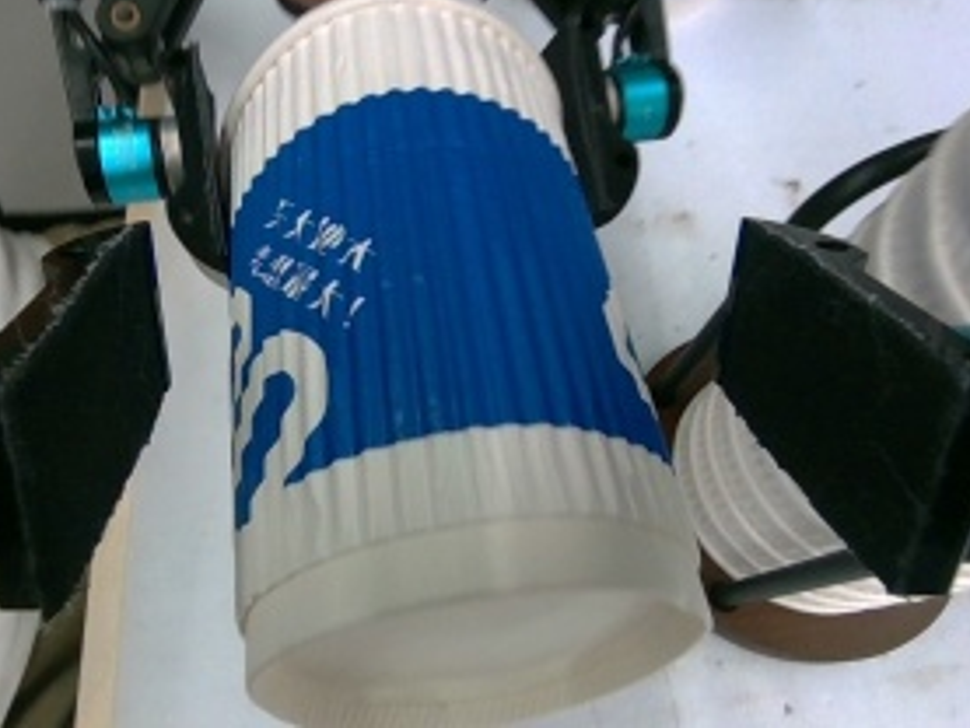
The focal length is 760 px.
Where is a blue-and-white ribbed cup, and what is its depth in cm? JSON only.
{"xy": [470, 589], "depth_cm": 7.3}
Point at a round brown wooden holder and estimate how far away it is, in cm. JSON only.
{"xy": [793, 635], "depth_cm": 22.1}
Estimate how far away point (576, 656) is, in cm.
9.4
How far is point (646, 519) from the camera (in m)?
0.082
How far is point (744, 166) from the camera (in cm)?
31.4
